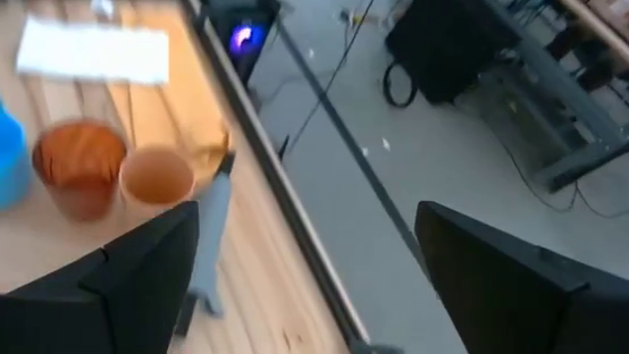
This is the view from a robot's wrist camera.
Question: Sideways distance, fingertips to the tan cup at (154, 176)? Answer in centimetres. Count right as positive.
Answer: -15.2

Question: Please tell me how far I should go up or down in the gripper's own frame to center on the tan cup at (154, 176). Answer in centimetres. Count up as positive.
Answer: -11.6

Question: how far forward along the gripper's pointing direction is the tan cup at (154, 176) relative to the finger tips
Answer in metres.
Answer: 0.284

